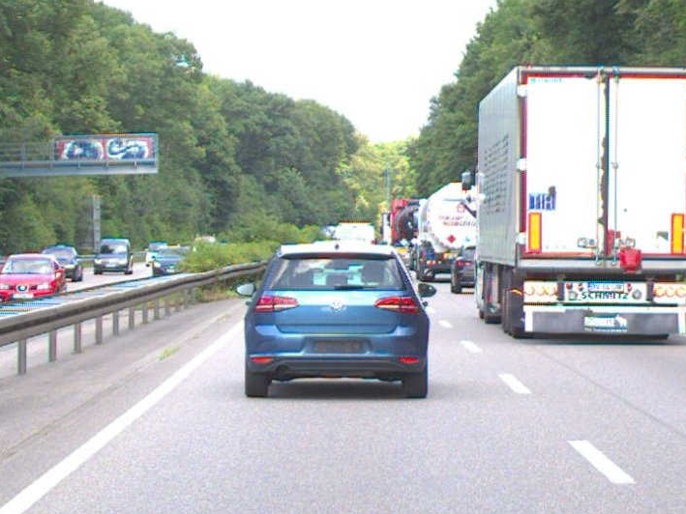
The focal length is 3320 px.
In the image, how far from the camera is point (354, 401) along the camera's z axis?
29603mm

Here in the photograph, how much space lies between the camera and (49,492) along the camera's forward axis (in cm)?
1885

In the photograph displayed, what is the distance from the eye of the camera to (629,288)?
46.7 metres

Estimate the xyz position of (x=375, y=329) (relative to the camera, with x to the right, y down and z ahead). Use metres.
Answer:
(0.30, 0.65, 29.67)

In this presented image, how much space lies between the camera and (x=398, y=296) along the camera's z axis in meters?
29.7

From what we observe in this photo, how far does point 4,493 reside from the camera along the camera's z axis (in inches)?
741

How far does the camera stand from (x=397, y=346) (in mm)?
29463

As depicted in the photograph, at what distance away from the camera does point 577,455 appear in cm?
2260

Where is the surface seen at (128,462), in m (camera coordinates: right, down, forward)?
(-1.39, 1.33, 21.50)

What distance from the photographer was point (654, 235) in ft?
153

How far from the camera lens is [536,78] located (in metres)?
46.6
